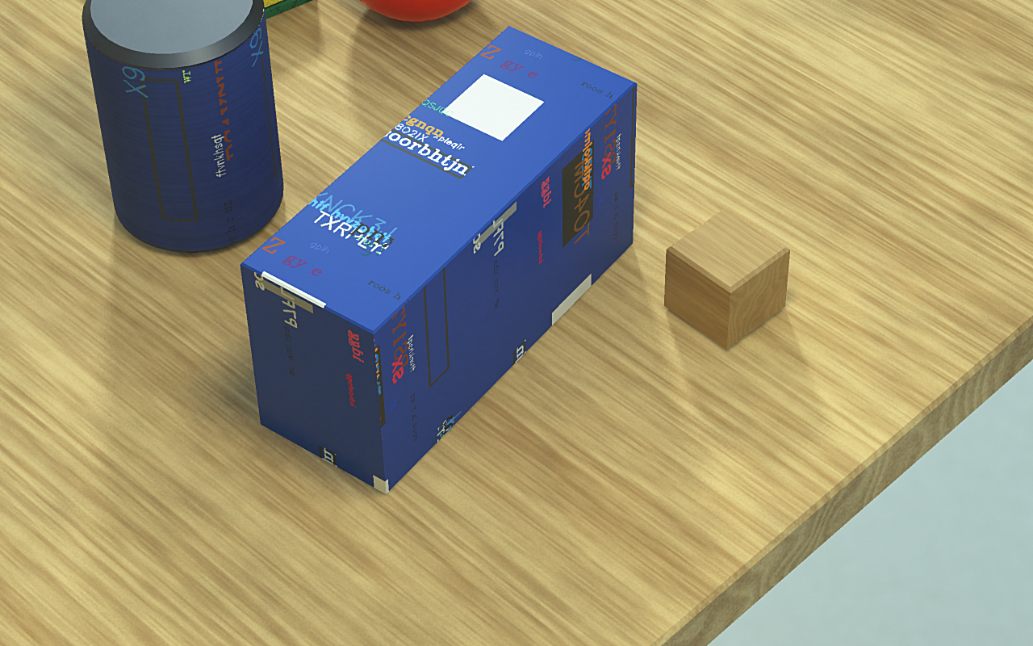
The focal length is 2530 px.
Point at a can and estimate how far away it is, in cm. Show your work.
Position in the image: (186, 118)
Edge pixels: (101, 131), (275, 112)
Span in the image = √((275 − 101)² + (131 − 112)²) = 175 px
Actual span ≈ 7.2 cm
Distance from the camera = focal length × actual span / span in the image = 2530 × 7.2 / 175 = 104.1 cm
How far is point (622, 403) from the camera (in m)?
1.020
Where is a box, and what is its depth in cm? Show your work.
Position in the image: (441, 256)
Edge pixels: (266, 427), (613, 73)
Span in the image = √((613 − 266)² + (427 − 73)²) = 496 px
Actual span ≈ 19.9 cm
Distance from the camera = focal length × actual span / span in the image = 2530 × 19.9 / 496 = 101.5 cm
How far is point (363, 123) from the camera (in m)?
1.142
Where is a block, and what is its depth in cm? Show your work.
Position in the image: (726, 278)
Edge pixels: (676, 242), (775, 312)
Span in the image = √((775 − 676)² + (312 − 242)²) = 121 px
Actual span ≈ 5.3 cm
Distance from the camera = focal length × actual span / span in the image = 2530 × 5.3 / 121 = 110.8 cm
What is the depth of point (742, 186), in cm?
110.9
